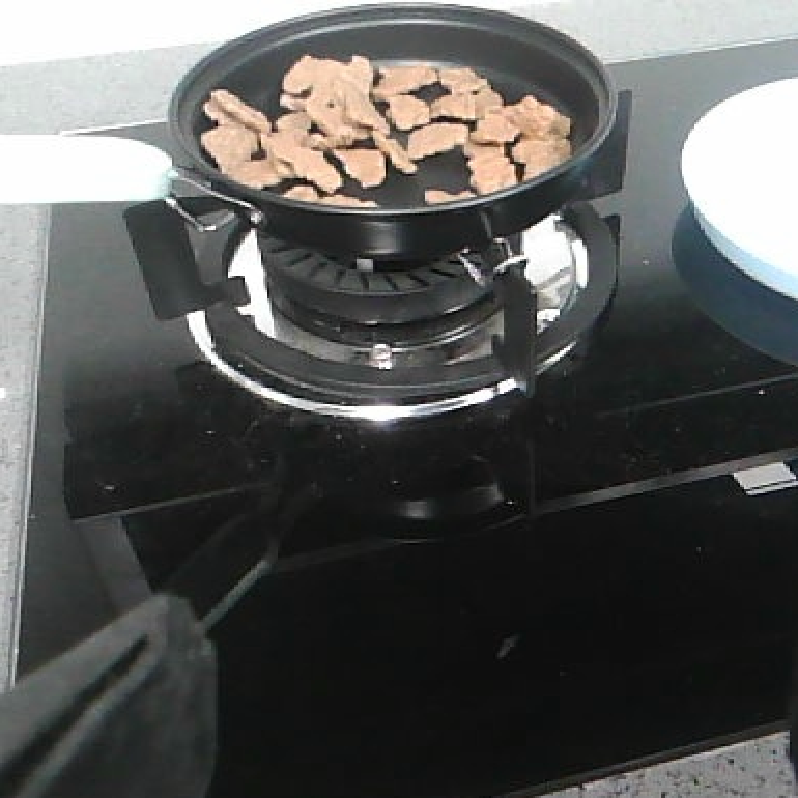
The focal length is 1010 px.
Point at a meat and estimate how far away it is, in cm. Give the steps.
Position in the image: (440, 135)
Edges: (406, 148), (467, 128)
Span in the image = sqrt((467 - 406)^2 + (148 - 128)^2) = 64 px
Physical span ≈ 2.6 cm
Depth = focal length * physical span / span in the image = 1010 * 2.6 / 64 = 41.0 cm
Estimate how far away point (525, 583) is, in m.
0.332
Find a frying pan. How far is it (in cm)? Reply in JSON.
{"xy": [523, 57], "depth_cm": 42.7}
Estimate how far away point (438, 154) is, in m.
0.391
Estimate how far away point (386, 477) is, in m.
0.365
